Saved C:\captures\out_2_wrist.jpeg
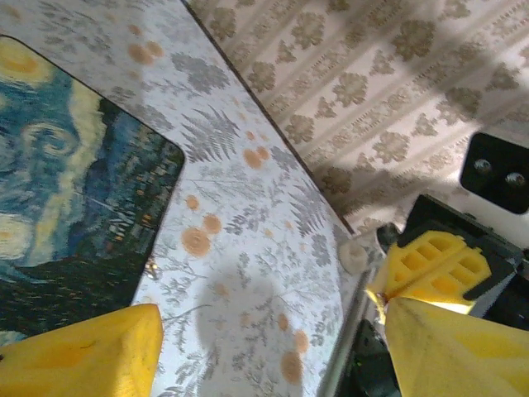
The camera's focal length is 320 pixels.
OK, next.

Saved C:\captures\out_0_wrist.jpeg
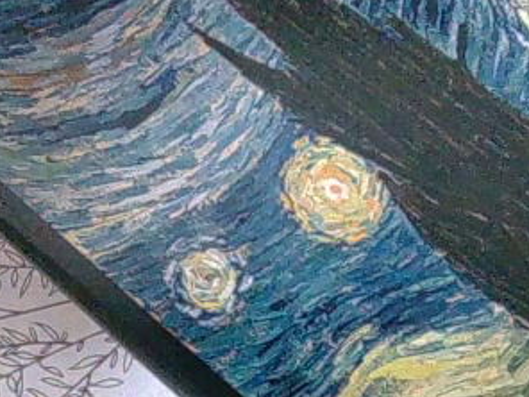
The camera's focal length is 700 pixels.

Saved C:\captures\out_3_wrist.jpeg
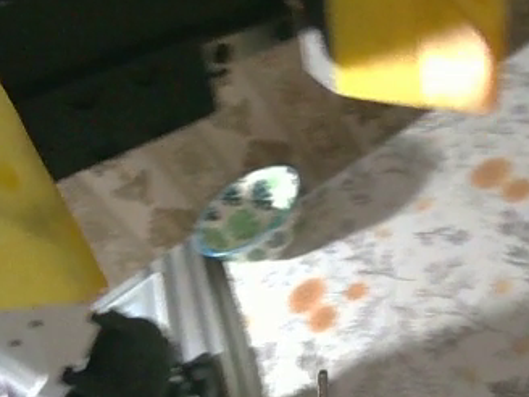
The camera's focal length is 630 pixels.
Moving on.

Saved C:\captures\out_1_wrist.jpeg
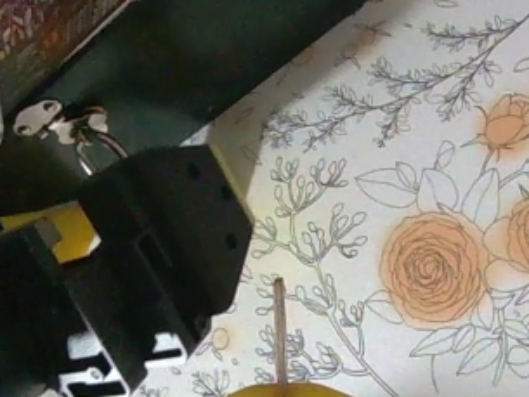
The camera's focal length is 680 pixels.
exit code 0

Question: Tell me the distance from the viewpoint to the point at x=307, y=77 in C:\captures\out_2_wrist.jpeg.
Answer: About 66 cm.

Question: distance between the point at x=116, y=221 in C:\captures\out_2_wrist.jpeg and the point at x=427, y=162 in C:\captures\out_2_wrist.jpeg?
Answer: About 58 cm.

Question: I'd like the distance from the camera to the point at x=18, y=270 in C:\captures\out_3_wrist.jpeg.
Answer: About 9 cm.

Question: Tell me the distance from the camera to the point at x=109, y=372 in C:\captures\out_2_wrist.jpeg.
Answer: About 7 cm.

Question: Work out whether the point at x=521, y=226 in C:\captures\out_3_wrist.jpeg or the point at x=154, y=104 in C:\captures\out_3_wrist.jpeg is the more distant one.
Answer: The point at x=521, y=226 in C:\captures\out_3_wrist.jpeg.

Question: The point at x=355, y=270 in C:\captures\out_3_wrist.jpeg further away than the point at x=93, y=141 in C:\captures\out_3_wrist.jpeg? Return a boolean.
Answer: True

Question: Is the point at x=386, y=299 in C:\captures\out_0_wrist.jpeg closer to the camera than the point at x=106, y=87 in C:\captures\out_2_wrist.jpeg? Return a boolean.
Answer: True

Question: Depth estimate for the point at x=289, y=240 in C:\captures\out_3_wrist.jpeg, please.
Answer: About 64 cm.

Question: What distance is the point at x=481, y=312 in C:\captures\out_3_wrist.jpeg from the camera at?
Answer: About 46 cm.

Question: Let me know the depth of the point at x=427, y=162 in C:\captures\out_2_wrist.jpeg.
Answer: About 62 cm.

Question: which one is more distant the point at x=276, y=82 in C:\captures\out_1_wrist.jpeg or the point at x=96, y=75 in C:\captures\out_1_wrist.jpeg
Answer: The point at x=276, y=82 in C:\captures\out_1_wrist.jpeg.

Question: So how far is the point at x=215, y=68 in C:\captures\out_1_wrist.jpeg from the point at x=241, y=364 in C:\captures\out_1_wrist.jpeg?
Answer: About 12 cm.

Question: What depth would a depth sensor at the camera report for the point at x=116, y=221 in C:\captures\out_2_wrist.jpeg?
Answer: About 25 cm.

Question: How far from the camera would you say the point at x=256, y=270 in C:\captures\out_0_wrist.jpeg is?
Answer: About 9 cm.

